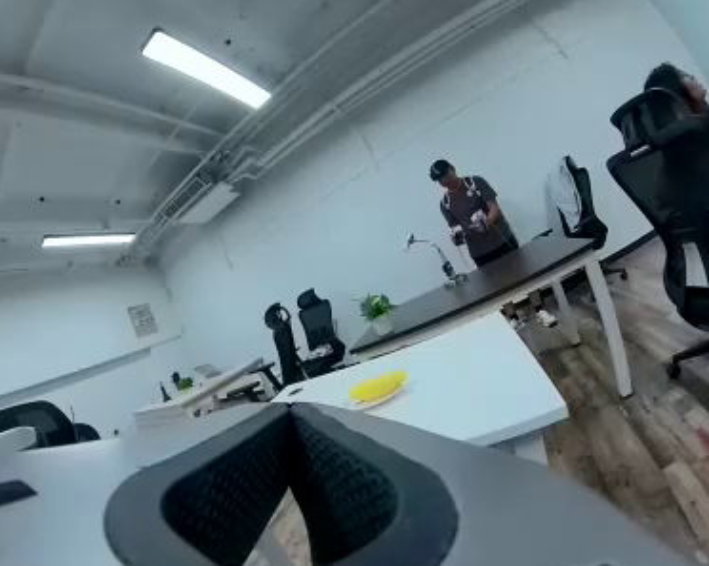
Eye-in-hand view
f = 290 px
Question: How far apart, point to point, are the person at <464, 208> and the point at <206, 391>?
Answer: Just about 2.60 m.

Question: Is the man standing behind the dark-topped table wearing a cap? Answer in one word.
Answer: Yes

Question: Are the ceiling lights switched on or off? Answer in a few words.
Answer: They are switched on.

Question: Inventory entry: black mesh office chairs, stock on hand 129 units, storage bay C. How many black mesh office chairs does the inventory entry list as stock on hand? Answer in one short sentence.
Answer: The entry lists 129 units on hand.

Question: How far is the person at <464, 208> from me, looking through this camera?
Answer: 2.39 m from the camera.

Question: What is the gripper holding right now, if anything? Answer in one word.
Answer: Nothing

